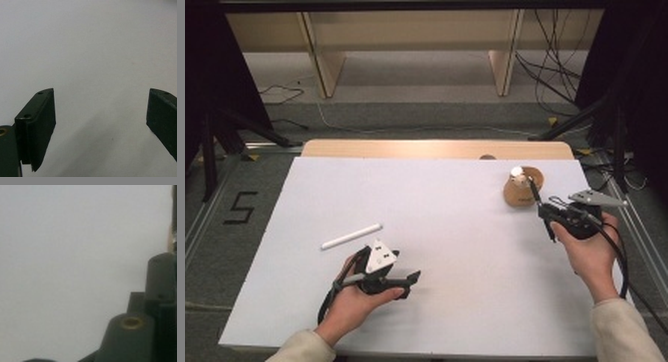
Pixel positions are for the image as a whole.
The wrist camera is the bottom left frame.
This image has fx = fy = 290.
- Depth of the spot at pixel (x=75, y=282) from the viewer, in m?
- Roughly 0.242 m from the viewpoint.
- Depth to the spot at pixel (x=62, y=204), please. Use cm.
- 31.9 cm from the camera.
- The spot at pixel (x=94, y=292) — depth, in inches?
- Its depth is about 9.0 in.
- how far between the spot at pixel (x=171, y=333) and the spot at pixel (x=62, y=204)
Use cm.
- It's about 26.8 cm.
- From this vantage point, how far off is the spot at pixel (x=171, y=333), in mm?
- Its depth is about 71 mm.
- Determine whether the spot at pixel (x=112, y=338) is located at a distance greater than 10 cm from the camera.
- no
